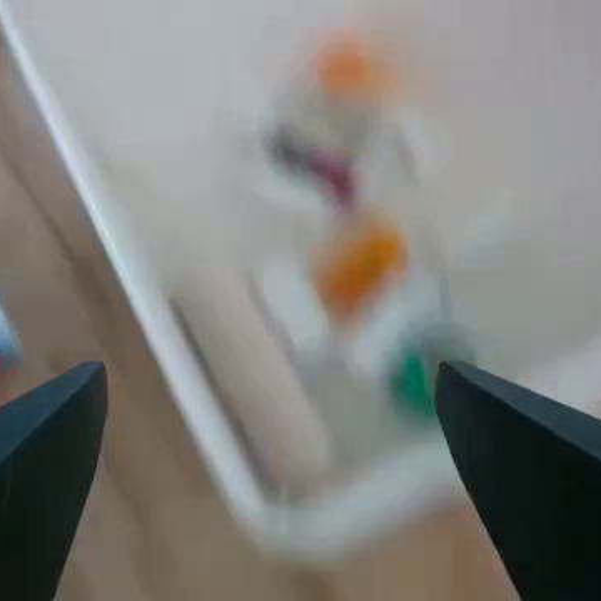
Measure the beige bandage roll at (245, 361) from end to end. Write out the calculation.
Actual size ~ 17.5 cm
Endpoints: (197, 275), (315, 484)
Size in the image = sqrt((315 - 197)**2 + (484 - 275)**2) = 240 px
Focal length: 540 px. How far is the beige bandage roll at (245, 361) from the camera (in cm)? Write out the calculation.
Depth = focal length * actual size / size in the image = 540 * 17.5 / 240 = 39.4 cm
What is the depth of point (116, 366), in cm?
41.2
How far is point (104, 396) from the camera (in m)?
0.10
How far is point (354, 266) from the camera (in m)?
0.42
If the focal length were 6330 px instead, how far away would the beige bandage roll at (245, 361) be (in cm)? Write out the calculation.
Depth = focal length * actual size / size in the image = 6330 * 17.5 / 240 = 461.6 cm
